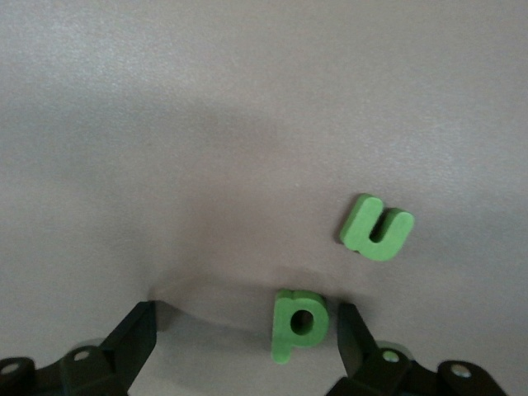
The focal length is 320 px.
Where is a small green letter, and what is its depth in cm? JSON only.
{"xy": [301, 313], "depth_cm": 14.5}
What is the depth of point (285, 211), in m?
0.138
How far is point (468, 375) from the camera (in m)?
0.093
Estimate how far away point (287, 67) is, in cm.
12.8
